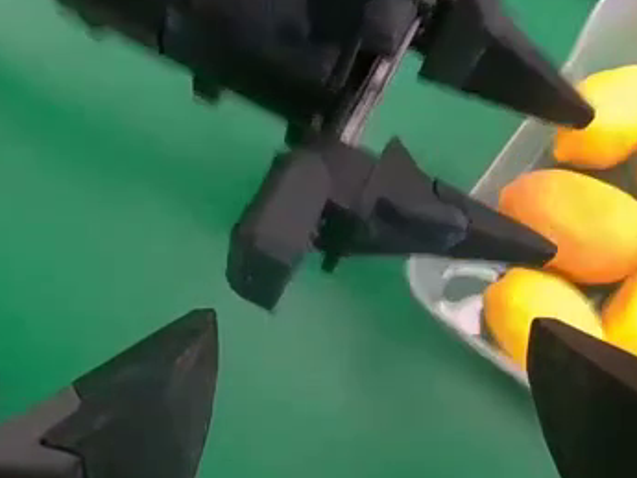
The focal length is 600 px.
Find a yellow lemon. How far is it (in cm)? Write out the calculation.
Position in the image: (630, 93)
Opposite edges: (583, 80), (636, 149)
Apparent size = √((636 − 583)² + (149 − 80)²) = 87 px
Real size ≈ 4.5 cm
Distance = focal length × real size / apparent size = 600 × 4.5 / 87 = 31.0 cm
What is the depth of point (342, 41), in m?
0.201
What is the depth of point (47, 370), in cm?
37.0
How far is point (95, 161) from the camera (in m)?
0.412
